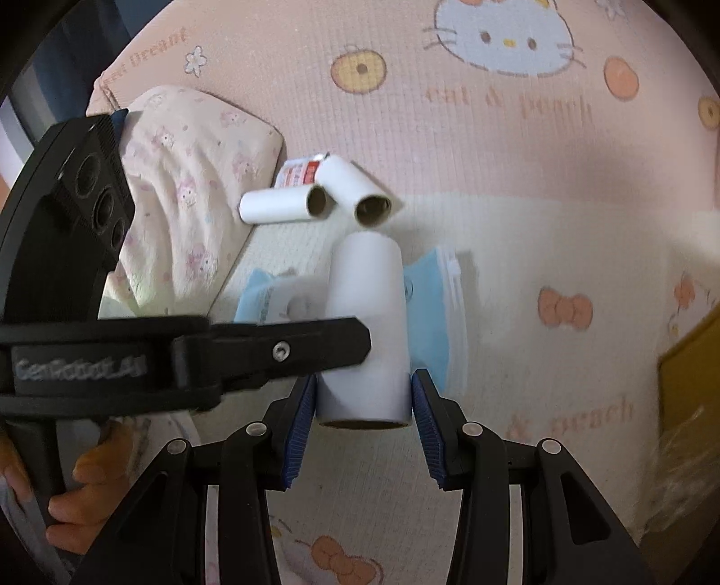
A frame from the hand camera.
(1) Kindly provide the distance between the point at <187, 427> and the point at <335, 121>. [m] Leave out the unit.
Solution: 0.345
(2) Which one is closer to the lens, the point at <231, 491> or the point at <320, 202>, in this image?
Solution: point at <231, 491>
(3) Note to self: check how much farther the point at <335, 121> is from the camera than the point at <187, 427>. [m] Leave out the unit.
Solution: 0.080
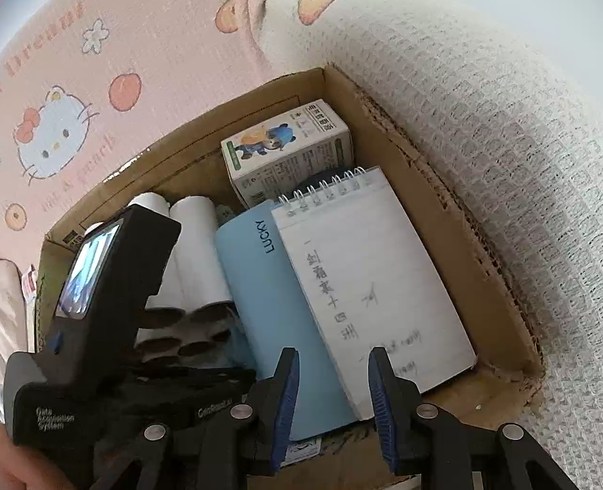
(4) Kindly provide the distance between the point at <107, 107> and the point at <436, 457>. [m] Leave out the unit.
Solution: 0.668
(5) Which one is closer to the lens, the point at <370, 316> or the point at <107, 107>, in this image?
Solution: point at <370, 316>
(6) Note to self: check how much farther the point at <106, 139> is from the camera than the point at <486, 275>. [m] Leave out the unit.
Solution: 0.345
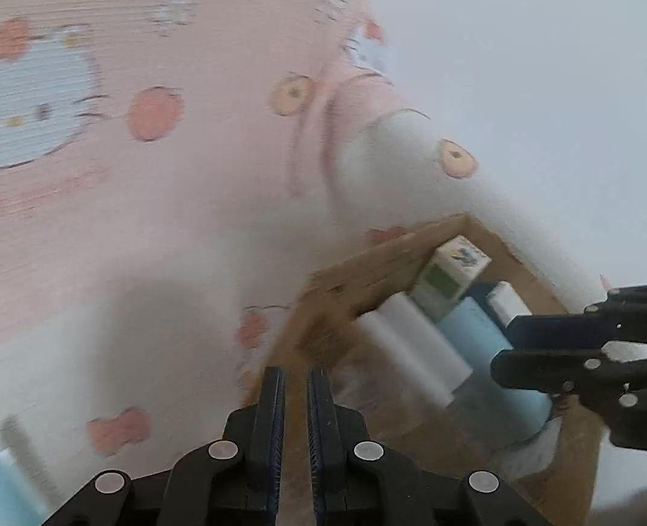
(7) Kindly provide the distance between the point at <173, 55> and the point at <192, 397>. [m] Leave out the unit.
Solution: 0.368
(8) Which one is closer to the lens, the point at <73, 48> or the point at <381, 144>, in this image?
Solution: point at <73, 48>
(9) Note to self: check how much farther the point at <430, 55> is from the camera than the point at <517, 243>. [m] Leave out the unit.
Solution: 0.136
